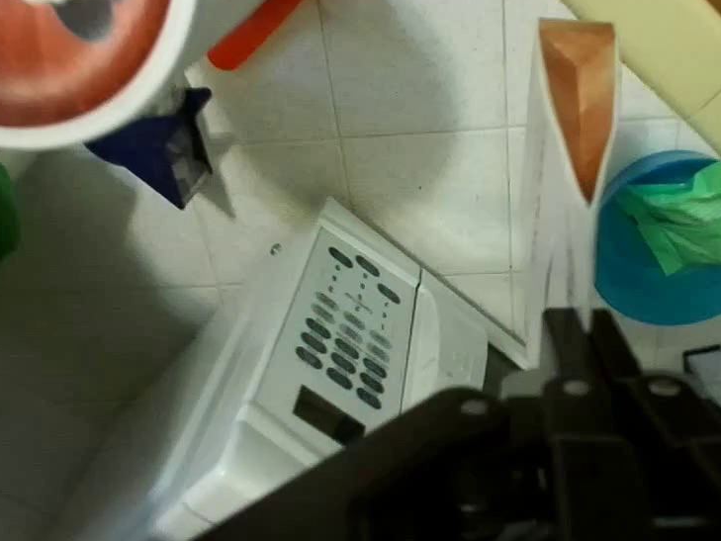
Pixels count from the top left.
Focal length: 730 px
the green wrapper @ column 715, row 217 distance to camera: 16.4 inches
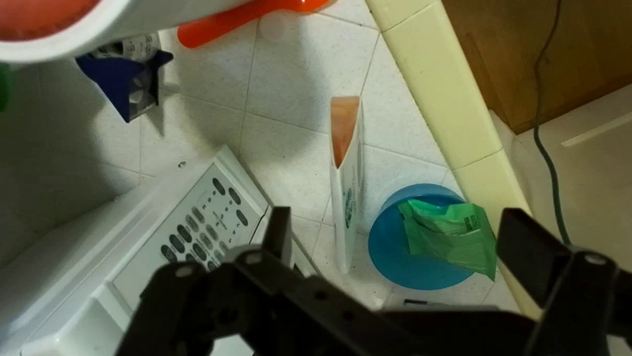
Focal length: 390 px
the green sachet @ column 452, row 235 distance to camera: 14.6 inches
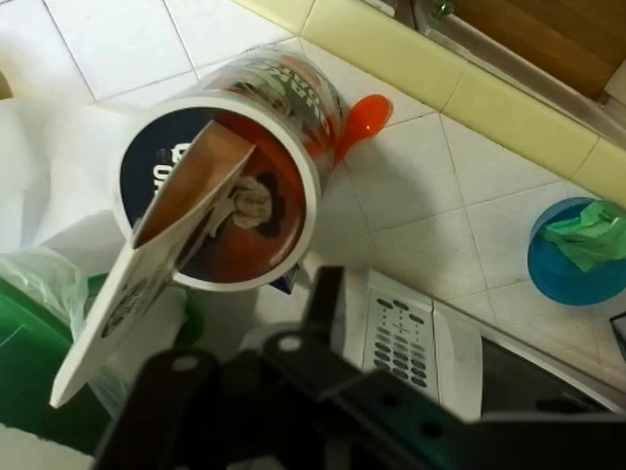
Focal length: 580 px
the blue bowl @ column 565, row 283 distance to camera: 23.7 inches
